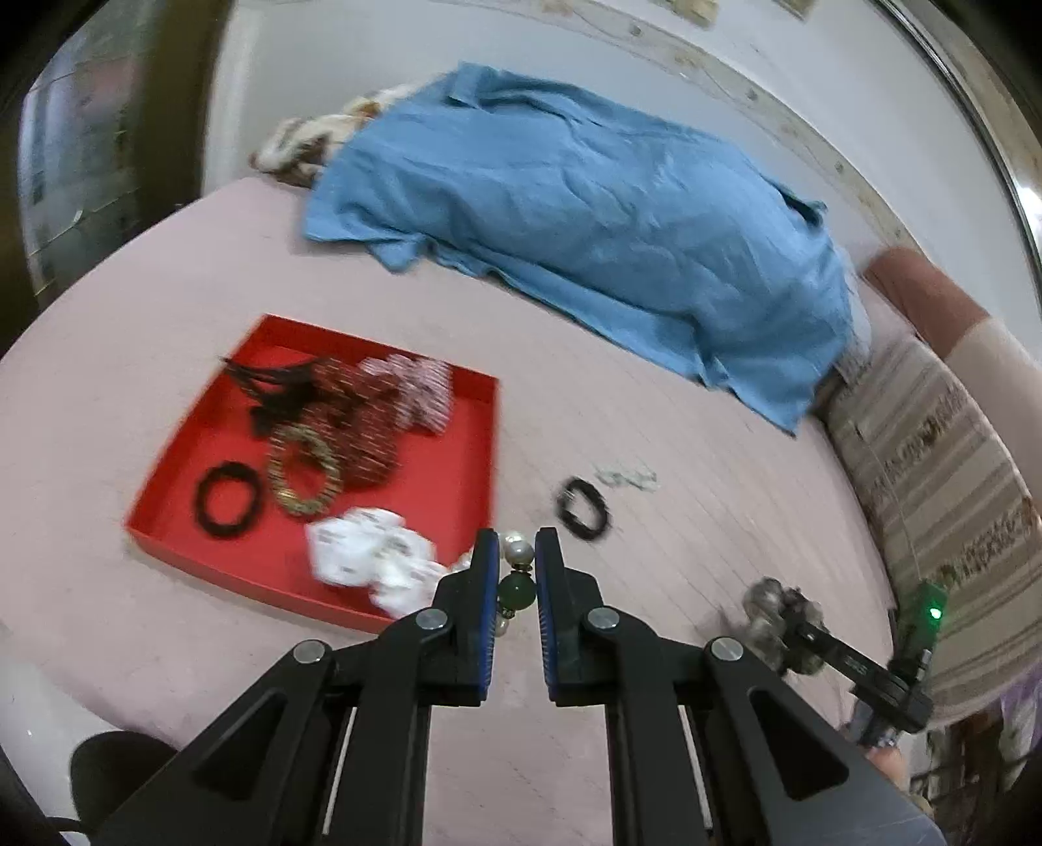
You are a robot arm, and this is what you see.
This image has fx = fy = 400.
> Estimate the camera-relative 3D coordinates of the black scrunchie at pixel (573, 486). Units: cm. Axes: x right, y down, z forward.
(4.9, 4.6, 35.6)
